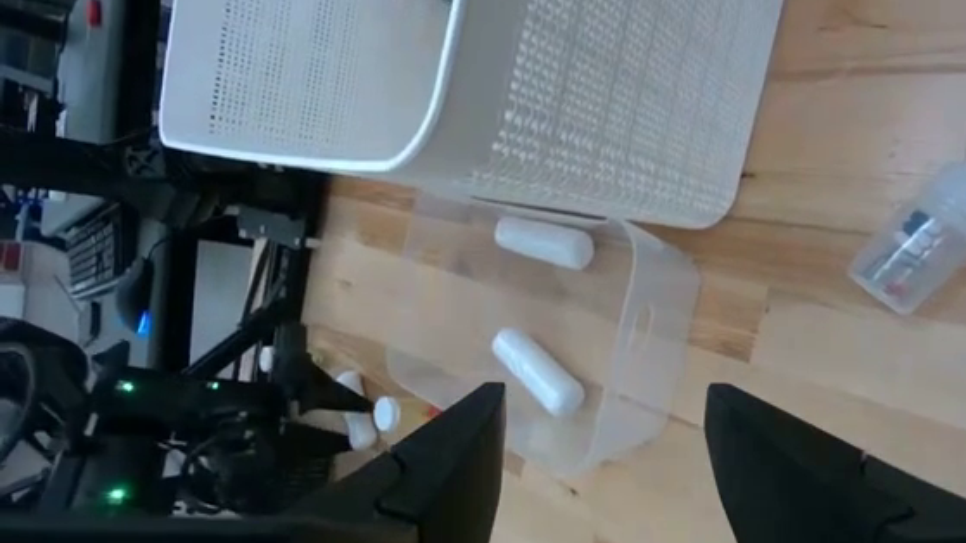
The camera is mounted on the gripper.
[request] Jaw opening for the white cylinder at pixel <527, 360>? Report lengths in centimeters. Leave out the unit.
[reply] 2.9
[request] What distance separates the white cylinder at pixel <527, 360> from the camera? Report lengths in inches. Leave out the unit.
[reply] 15.4
